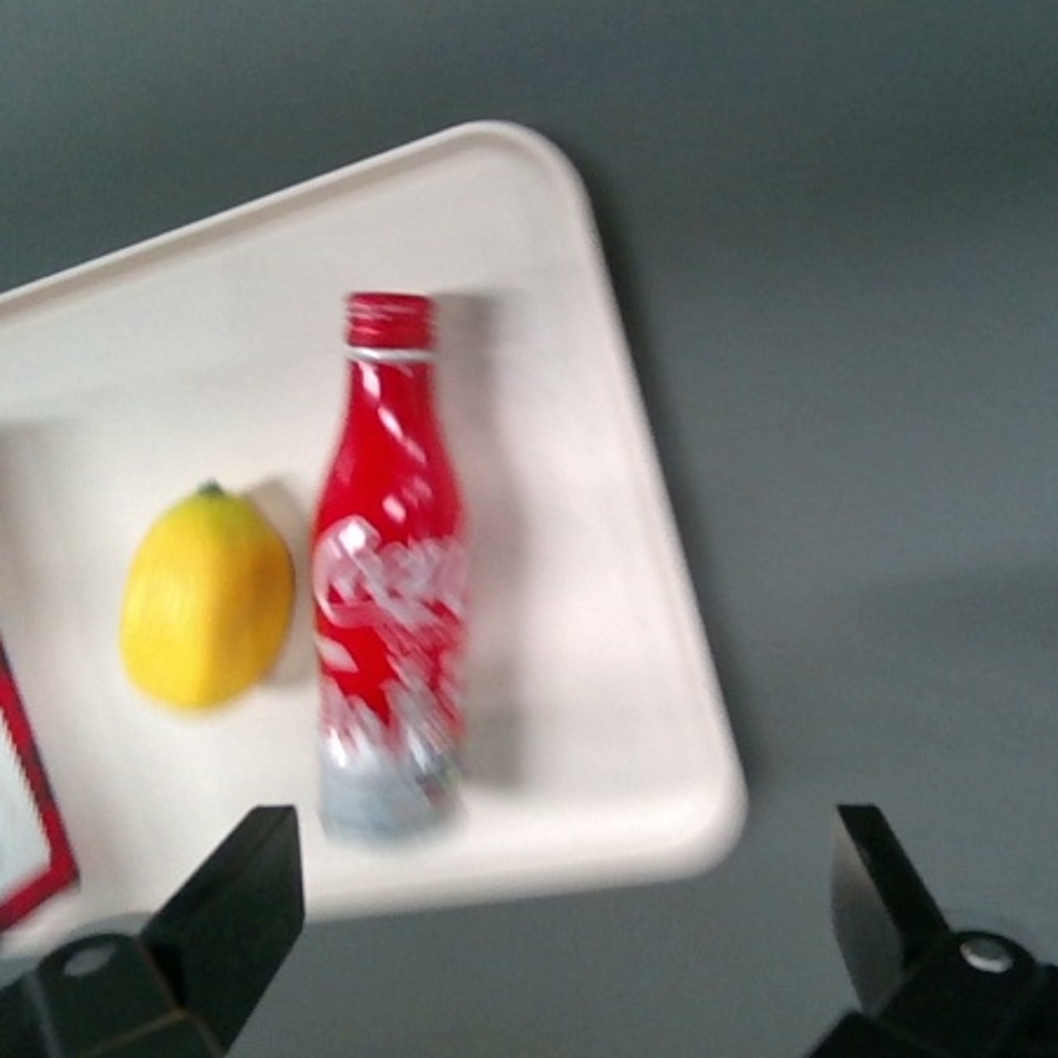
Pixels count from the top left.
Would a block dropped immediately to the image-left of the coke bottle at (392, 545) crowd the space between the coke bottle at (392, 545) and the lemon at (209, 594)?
Yes.
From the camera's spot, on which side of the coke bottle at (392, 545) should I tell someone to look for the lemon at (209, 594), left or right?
Left.
